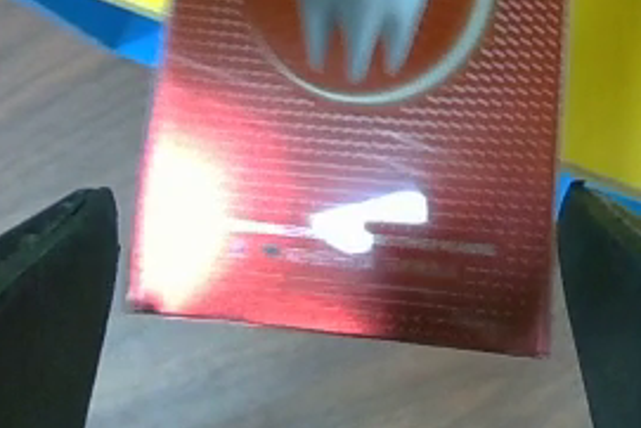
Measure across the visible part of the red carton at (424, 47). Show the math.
Physical span ≈ 5.6 cm
Edges: (172, 18), (562, 64)
Apparent span = sqrt((562 - 172)^2 + (64 - 18)^2) = 393 px
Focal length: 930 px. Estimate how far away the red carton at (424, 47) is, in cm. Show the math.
Distance from the camera = focal length * physical span / apparent span = 930 * 5.6 / 393 = 13.3 cm
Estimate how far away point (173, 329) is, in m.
0.304
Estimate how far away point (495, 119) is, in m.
0.130
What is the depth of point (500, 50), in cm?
13.0
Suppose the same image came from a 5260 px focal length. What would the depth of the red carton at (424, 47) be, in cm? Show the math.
Distance from the camera = focal length * physical span / apparent span = 5260 * 5.6 / 393 = 75.0 cm
